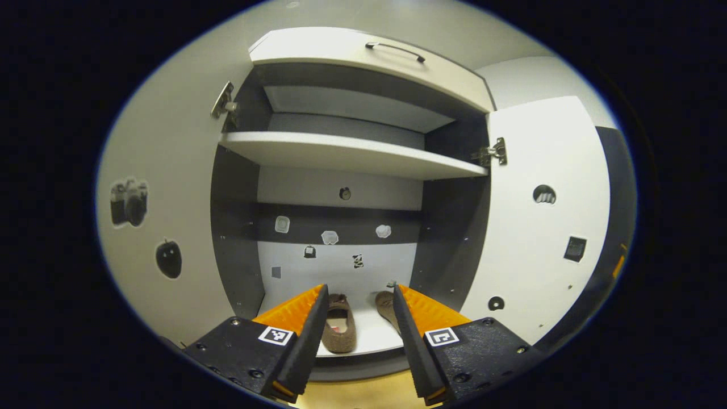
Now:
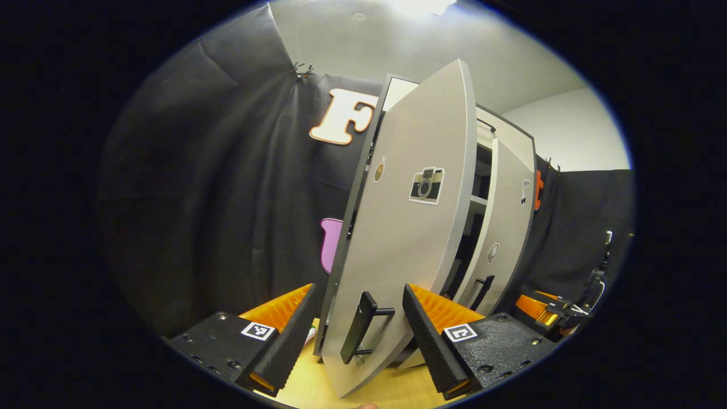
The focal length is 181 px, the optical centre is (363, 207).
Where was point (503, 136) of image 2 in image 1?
[439, 66]
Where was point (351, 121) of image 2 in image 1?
hidden
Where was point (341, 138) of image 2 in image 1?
hidden
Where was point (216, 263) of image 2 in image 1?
out of view
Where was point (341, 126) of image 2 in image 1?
hidden
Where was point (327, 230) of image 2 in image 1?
hidden
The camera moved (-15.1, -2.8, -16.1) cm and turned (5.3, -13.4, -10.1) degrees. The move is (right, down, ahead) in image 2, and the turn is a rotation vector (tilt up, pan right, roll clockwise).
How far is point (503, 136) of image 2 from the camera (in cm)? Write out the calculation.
Match in image 1: (439, 66)
Lens distortion: too large to triangulate
Depth by eye ≈ 36.7 cm
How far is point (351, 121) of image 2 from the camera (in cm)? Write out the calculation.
Match in image 1: hidden, so can't triangulate
Depth by eye ≈ 65.3 cm
